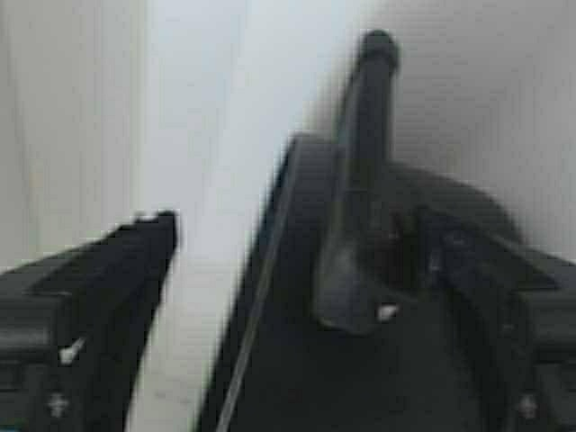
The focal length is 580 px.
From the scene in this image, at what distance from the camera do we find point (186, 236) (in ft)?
1.48
